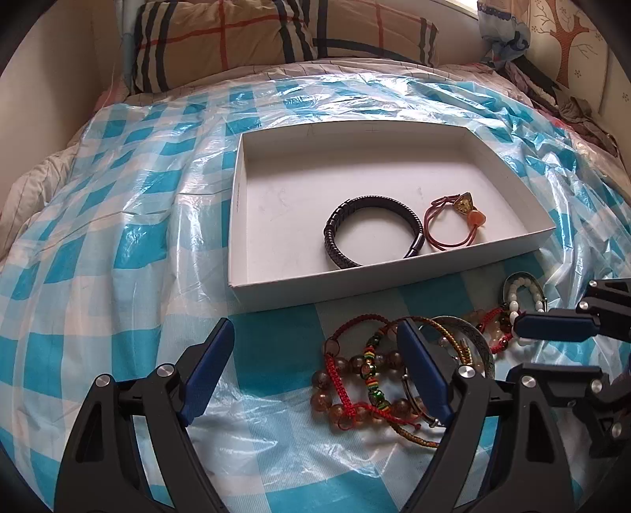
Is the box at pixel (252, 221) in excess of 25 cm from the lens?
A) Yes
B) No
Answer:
B)
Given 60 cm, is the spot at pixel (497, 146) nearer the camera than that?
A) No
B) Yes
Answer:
B)
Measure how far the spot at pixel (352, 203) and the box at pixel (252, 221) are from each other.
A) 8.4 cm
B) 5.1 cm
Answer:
A)
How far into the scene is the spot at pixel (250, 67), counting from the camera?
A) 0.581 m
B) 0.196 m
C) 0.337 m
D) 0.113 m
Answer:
A)
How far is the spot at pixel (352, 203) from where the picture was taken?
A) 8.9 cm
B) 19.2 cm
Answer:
B)
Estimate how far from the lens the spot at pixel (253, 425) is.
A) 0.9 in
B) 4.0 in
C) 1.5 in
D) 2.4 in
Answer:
B)
